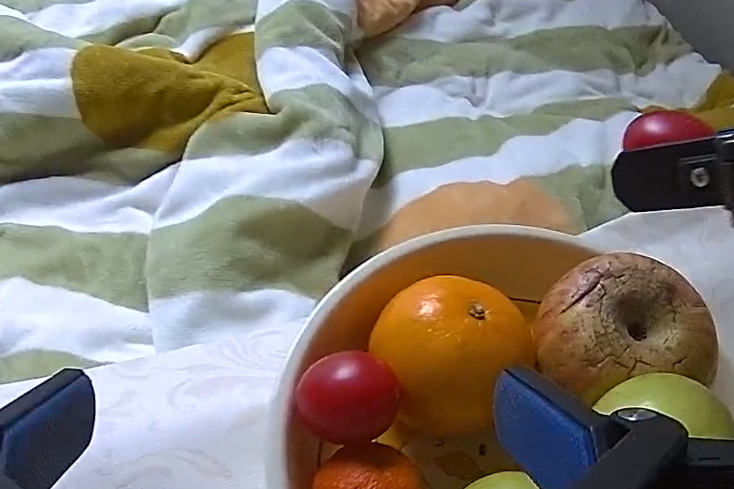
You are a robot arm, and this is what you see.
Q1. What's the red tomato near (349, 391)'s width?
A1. 3.4 cm

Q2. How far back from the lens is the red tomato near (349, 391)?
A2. 21.2 cm

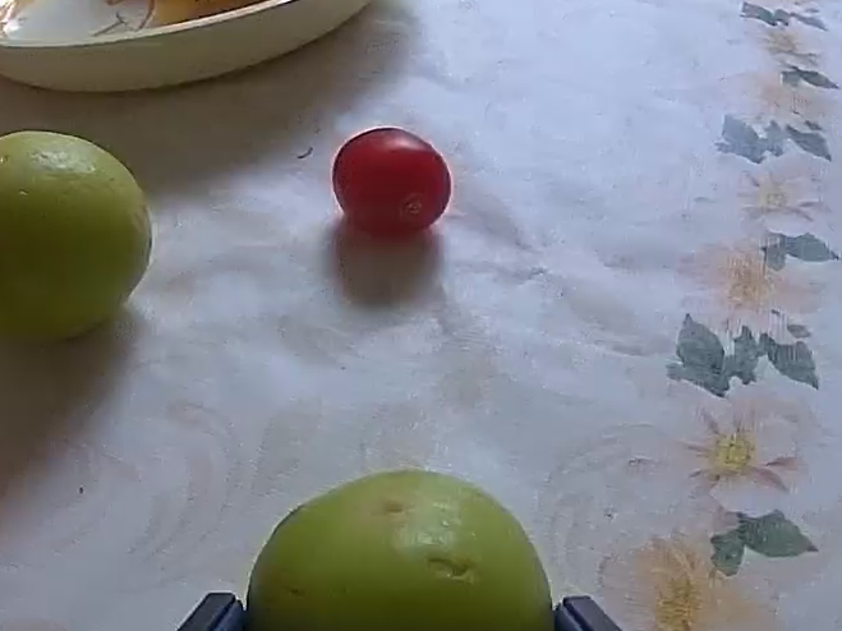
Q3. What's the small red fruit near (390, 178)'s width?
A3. 3.1 cm

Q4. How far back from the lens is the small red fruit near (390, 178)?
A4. 24.2 cm

